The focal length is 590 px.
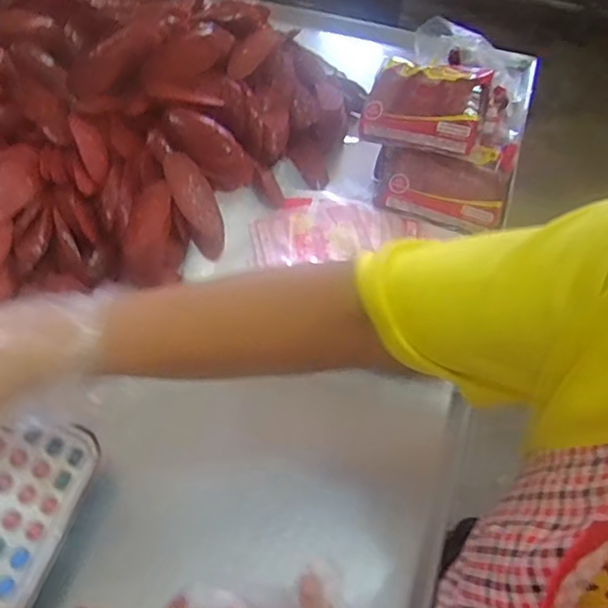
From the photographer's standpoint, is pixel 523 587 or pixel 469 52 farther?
pixel 469 52

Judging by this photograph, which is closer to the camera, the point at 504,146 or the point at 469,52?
the point at 504,146

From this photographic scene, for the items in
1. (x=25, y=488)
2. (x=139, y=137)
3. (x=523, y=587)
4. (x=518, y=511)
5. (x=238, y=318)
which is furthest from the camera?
(x=139, y=137)

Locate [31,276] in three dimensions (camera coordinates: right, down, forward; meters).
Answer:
(-0.257, -0.026, 0.557)

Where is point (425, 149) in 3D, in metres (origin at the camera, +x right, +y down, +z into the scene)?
(0.135, -0.172, 0.655)

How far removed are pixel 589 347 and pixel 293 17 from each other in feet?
2.78

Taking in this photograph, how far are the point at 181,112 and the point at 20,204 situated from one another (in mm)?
185

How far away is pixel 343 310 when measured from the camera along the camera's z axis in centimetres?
35.2

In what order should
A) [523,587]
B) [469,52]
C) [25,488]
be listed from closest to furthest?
1. [523,587]
2. [25,488]
3. [469,52]

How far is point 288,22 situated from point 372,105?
38.5 centimetres

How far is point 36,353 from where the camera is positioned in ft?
1.00

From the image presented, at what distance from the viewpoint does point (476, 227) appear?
0.66 meters

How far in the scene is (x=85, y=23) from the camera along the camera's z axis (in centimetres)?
65.2

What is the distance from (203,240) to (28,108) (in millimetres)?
236

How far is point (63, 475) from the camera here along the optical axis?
43.9 centimetres

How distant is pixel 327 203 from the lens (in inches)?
25.75

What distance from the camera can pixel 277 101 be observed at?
0.67 metres

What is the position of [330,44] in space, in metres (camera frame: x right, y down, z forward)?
(0.044, -0.428, 0.974)

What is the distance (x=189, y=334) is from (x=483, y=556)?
0.646 ft

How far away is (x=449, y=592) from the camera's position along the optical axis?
0.37 meters

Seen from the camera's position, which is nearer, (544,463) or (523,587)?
(523,587)

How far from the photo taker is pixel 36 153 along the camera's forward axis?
1.938 feet

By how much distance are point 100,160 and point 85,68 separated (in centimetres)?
12.5
